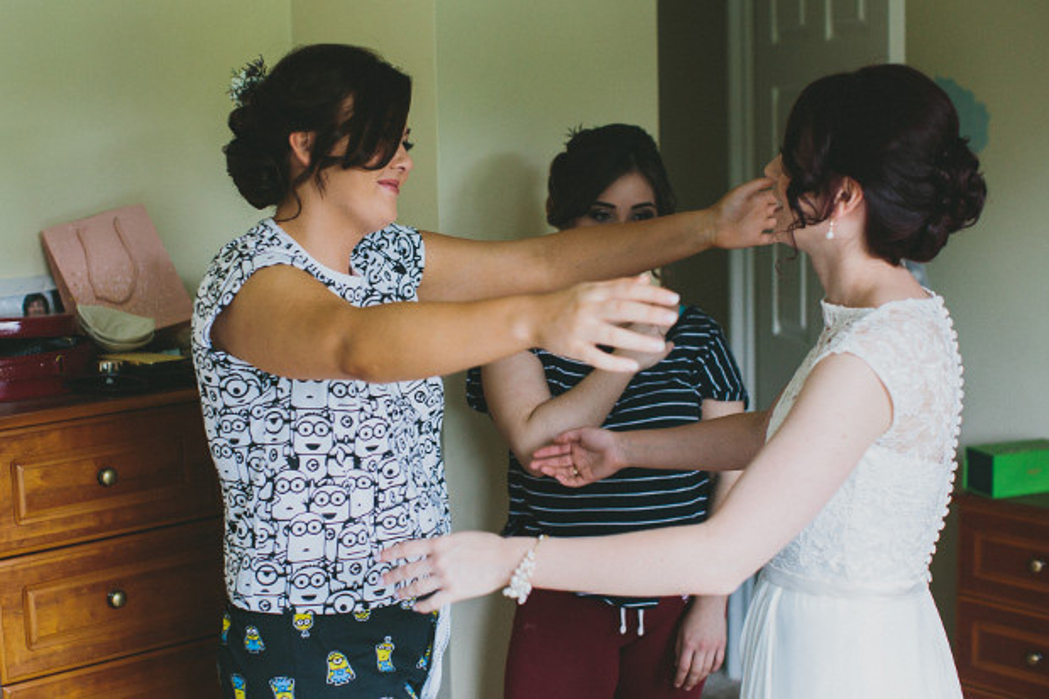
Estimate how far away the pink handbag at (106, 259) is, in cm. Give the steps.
Edge pixels: (116, 208), (157, 329)
Physical size ≈ 29.9 cm
Apparent size = √((157 - 116)² + (329 - 208)²) = 128 px
Focal length ≈ 1110 px
Depth = focal length · physical size / apparent size = 1110 · 29.9 / 128 = 259.3 cm
